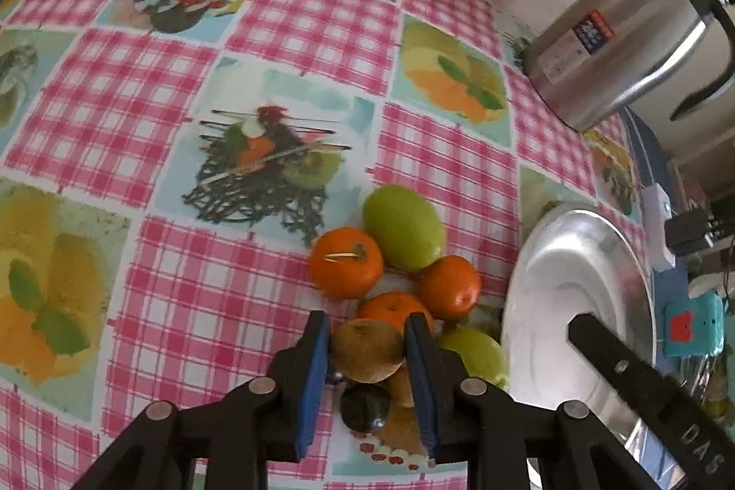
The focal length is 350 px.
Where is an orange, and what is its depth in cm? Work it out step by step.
Position in the image: (346, 265)
Edges: (319, 237), (371, 289)
Apparent size = sqrt((371 - 319)^2 + (289 - 237)^2) = 74 px
Actual size: about 3.6 cm
Distance from the camera = focal length * actual size / apparent size = 350 * 3.6 / 74 = 17.0 cm
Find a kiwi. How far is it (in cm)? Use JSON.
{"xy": [366, 350], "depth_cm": 11.2}
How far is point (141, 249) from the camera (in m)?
0.156
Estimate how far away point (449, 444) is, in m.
0.067
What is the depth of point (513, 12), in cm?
36.8
